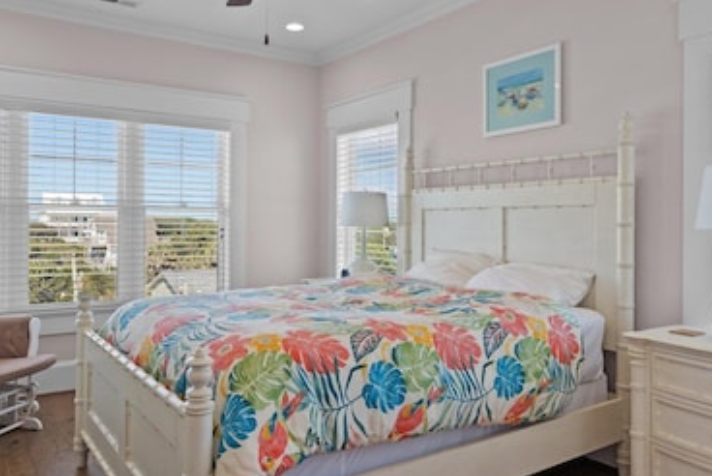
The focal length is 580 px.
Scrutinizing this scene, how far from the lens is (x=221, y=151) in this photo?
16.6 ft

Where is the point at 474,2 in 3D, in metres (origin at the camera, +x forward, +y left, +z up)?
(3.99, -0.81, 1.61)

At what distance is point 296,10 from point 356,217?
1.60m

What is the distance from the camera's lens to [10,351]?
12.0ft

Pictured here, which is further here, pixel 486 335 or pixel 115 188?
pixel 115 188

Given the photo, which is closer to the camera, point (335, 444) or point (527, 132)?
point (335, 444)

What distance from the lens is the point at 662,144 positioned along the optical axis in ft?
9.86

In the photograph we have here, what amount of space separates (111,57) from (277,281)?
2342 millimetres

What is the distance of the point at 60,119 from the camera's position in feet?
14.1

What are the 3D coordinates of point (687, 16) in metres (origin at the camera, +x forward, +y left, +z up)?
(2.86, -1.60, 1.07)

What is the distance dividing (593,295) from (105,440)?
2552 mm

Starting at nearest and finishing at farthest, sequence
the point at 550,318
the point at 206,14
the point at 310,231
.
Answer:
1. the point at 550,318
2. the point at 206,14
3. the point at 310,231

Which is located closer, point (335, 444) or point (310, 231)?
point (335, 444)

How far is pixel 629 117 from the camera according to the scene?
2.99 metres

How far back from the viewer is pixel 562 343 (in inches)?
106

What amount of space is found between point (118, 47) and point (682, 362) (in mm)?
4266

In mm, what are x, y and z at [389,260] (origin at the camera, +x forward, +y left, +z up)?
(4792, -269, -178)

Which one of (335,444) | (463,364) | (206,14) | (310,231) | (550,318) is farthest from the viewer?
(310,231)

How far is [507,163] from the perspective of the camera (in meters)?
3.77

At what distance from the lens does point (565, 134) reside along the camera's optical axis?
3.47m

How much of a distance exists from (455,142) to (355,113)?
1.21 m

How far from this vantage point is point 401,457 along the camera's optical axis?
7.17 ft

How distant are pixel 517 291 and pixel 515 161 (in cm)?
89
